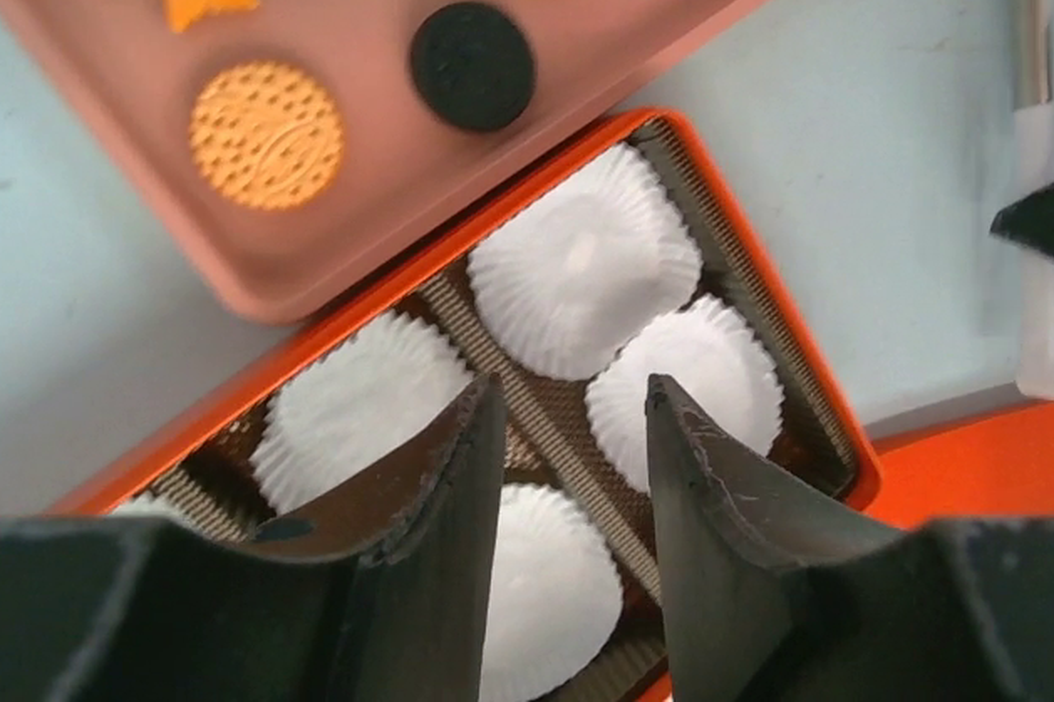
The orange cookie near 265,128 is fixed in place; which horizontal direction should the black cookie near 471,56 be shifted to reach it?
Answer:
left
Is the width of the black cookie near 471,56 over 30 mm? (yes/no)
Answer:
yes
In the robot's view, is the orange cookie near 265,128 wider than 64 mm? (yes/no)
Answer:
no
